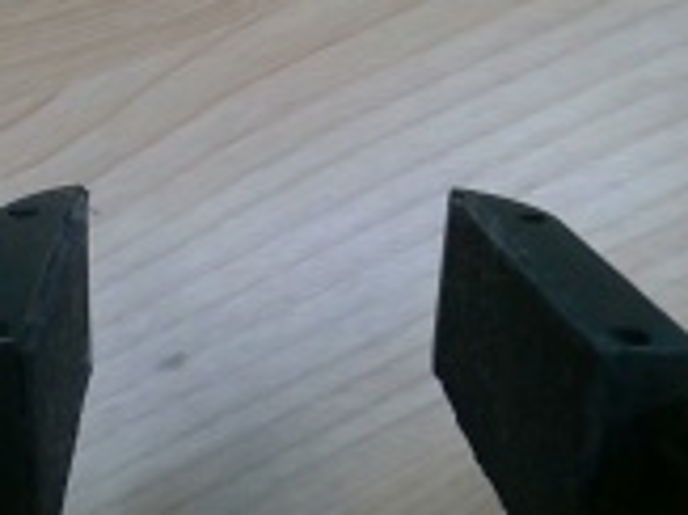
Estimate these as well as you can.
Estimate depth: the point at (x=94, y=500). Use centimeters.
~12.6 cm.
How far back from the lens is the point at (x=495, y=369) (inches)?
~3.7 in.
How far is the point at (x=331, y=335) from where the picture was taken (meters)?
~0.144 m.
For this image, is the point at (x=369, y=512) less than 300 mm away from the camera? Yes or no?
Yes.
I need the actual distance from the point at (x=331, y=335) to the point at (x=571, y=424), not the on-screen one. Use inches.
~2.7 in.
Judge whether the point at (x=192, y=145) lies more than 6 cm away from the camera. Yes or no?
Yes.
